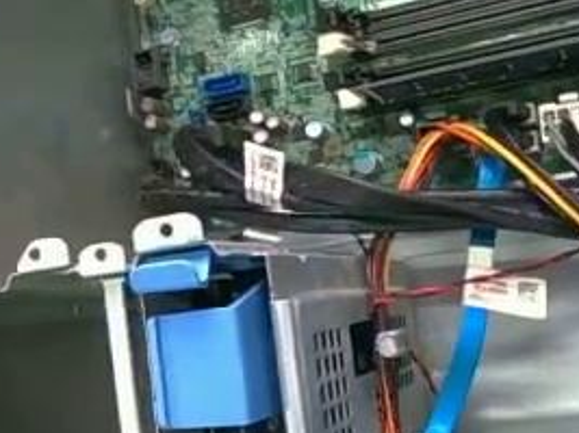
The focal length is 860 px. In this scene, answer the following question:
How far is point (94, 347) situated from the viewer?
0.297 meters

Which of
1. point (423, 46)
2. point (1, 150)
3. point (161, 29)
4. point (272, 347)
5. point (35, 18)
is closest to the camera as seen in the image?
point (272, 347)

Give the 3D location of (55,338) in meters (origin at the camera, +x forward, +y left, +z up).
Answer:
(0.271, 0.076, -0.039)

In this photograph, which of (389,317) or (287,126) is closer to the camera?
(389,317)

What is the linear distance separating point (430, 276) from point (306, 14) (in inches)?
4.29

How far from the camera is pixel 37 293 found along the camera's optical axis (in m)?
0.222

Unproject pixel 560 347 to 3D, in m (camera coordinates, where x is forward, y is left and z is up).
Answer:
(0.314, -0.098, -0.048)

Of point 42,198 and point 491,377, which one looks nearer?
point 42,198

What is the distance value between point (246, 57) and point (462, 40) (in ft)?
0.275

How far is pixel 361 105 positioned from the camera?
304 millimetres

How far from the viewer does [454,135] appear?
0.919ft

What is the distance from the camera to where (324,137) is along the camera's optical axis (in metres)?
0.326

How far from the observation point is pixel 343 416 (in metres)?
0.226

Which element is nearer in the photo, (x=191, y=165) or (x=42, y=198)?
(x=42, y=198)

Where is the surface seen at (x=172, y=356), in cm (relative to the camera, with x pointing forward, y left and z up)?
(19.0, 2.6, -3.1)

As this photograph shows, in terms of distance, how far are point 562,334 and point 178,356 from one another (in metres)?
0.175

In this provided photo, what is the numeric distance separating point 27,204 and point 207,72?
117 mm

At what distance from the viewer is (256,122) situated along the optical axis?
0.328 meters

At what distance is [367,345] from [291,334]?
0.214 feet

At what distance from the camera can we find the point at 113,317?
200mm

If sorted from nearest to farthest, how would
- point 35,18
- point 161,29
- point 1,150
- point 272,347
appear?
point 272,347 → point 1,150 → point 35,18 → point 161,29

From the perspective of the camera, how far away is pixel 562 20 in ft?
0.979

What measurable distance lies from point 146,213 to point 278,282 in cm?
14.6
